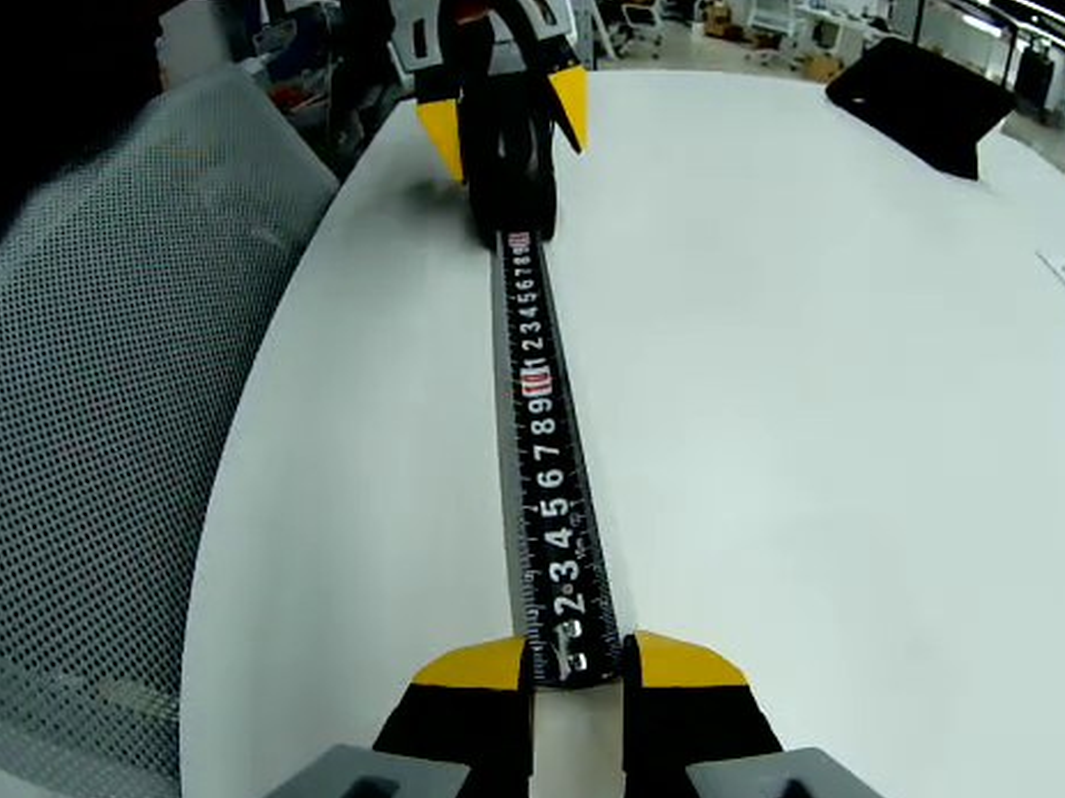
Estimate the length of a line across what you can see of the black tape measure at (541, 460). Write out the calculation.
Physical span ≈ 2.4 cm
Endpoints: (509, 467), (581, 452)
Span in pixels = sqrt((581 - 509)^2 + (467 - 452)^2) = 74 px
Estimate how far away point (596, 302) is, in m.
0.22
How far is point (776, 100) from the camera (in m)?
0.43
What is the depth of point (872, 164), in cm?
32.5
